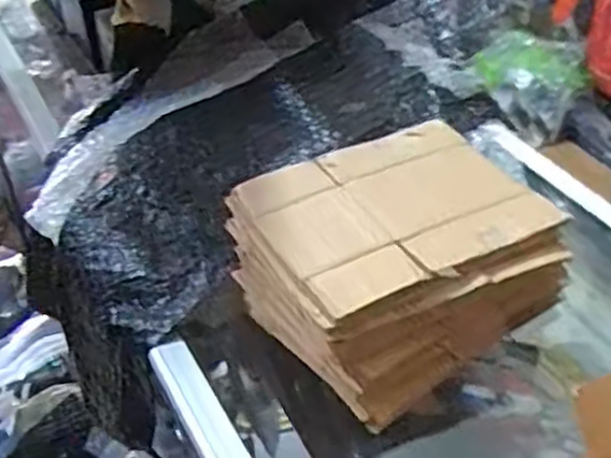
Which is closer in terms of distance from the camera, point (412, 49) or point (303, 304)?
point (303, 304)

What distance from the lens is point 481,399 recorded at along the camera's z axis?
727mm

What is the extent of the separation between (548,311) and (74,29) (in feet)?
2.25

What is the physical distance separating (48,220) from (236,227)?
0.22 metres

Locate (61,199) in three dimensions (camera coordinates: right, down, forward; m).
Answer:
(-0.230, -0.028, 0.716)

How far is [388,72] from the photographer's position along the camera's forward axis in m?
0.80

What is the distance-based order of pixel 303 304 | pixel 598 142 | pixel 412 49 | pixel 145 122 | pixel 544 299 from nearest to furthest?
pixel 303 304, pixel 544 299, pixel 145 122, pixel 412 49, pixel 598 142

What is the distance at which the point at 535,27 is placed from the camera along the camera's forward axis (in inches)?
97.82

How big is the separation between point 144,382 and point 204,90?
298 mm

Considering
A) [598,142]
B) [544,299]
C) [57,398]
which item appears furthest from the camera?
[598,142]

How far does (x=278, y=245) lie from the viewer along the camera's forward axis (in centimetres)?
55.1

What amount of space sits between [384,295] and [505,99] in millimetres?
2053

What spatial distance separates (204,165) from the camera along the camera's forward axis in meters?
0.71

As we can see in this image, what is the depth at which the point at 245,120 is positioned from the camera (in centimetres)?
75.1

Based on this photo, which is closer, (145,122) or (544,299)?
(544,299)

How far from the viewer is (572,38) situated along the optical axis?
2.33 meters

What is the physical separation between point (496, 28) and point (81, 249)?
2.15 metres

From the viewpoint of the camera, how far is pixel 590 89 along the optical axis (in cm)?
227.2

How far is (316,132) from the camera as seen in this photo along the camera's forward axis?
73.7cm

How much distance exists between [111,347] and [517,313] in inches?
12.92

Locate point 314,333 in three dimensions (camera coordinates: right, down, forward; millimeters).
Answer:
(6, 70, 516)

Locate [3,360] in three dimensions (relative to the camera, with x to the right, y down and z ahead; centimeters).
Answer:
(-51.6, 22.6, 129.0)

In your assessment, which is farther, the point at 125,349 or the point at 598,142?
the point at 598,142
